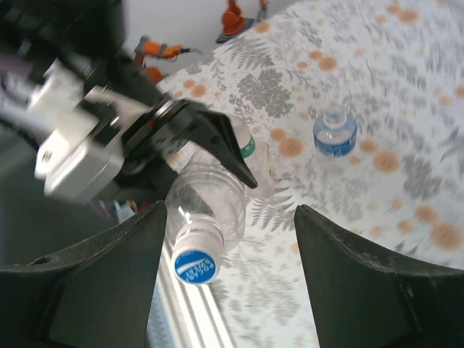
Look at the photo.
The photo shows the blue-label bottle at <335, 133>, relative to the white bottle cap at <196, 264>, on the right.
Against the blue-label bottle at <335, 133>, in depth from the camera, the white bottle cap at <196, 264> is closer.
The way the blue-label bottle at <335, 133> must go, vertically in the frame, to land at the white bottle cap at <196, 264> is down.
